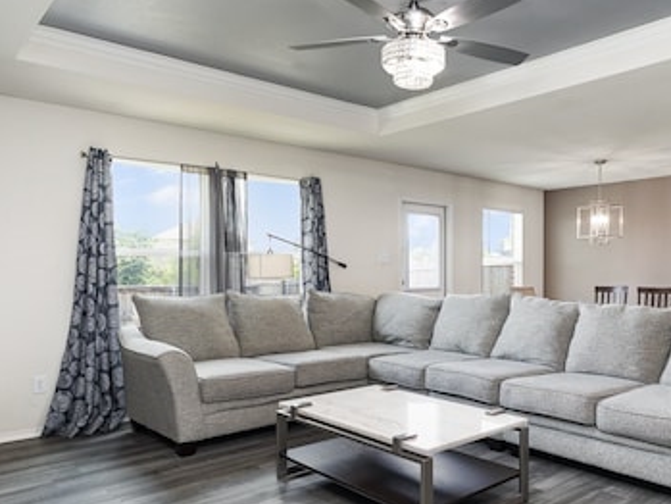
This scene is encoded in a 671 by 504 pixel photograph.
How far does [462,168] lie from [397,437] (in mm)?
4809

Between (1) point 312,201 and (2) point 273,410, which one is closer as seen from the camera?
(2) point 273,410

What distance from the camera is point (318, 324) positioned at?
17.2ft

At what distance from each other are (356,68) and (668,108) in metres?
2.36

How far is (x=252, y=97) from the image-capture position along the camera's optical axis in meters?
4.61

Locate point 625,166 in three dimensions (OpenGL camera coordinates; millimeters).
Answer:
(3485, 1034, -6474)

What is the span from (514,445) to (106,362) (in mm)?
3092

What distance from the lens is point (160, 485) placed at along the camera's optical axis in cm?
333

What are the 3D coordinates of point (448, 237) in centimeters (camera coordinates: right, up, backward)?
(147, 18, -723)

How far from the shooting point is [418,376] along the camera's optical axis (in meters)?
4.26

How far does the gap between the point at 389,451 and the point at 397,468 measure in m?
0.47

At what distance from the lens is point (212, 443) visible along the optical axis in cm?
410

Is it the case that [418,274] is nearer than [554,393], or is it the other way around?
[554,393]

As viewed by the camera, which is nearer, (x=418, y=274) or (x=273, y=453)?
(x=273, y=453)

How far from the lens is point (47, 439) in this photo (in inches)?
172

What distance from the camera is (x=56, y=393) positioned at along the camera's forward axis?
4.50 m

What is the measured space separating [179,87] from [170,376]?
6.52ft

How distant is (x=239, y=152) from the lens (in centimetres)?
549

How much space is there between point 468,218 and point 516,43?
4.03 metres

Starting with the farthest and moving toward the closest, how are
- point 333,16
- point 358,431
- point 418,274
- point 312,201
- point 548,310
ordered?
point 418,274 → point 312,201 → point 548,310 → point 333,16 → point 358,431

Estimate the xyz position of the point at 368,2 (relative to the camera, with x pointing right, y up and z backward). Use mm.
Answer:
(153, 1047, -2485)

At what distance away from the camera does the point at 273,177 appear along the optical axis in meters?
5.72

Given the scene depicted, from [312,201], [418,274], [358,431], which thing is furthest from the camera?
[418,274]
